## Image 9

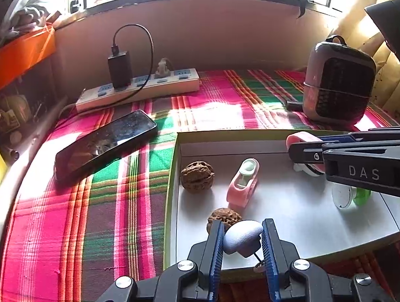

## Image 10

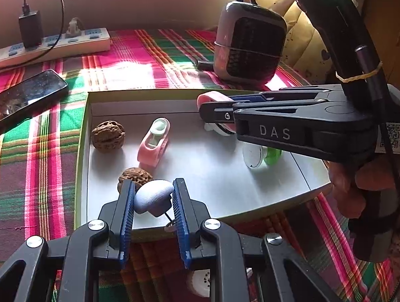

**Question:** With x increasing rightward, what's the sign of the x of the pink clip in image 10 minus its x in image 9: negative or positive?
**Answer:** negative

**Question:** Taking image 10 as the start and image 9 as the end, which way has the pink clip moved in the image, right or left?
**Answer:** right

